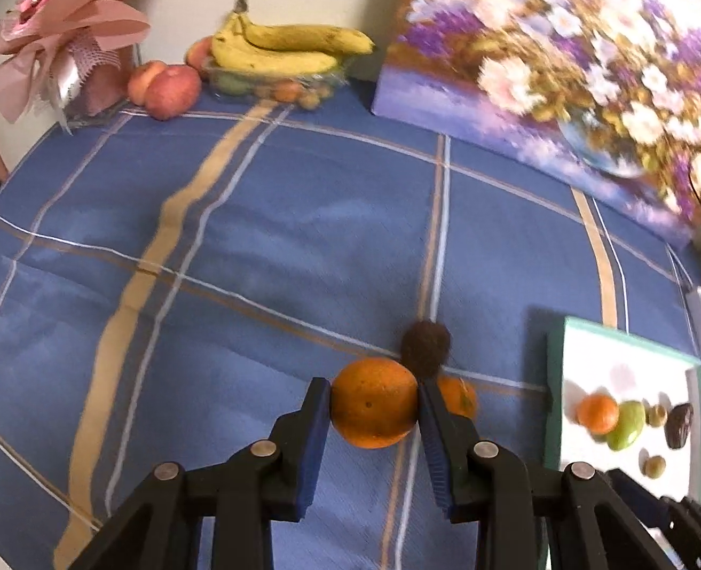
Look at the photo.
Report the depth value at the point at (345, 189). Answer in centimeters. Estimated at 29.4 centimeters.
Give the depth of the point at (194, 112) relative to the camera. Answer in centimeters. 34.5 centimeters.
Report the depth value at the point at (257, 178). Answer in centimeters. The point at (257, 178) sits about 28.9 centimeters away.
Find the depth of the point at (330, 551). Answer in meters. Maybe 0.154 meters.
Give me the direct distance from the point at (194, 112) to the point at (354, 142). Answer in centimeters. Close to 21.7 centimeters.
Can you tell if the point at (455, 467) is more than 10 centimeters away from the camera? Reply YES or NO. NO
